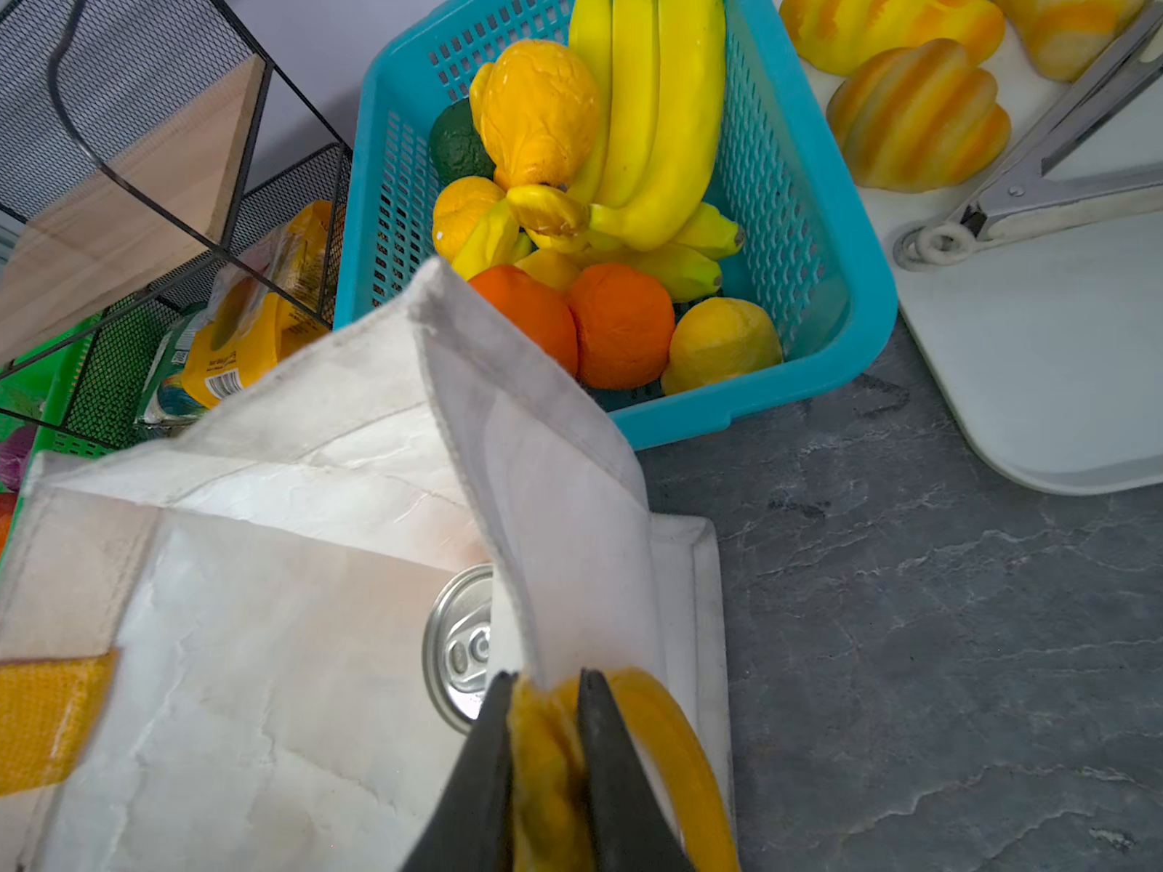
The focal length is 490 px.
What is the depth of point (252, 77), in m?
0.316
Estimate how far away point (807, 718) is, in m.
0.222
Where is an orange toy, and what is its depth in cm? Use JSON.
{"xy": [622, 307], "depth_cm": 25.6}
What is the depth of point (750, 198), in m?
0.272
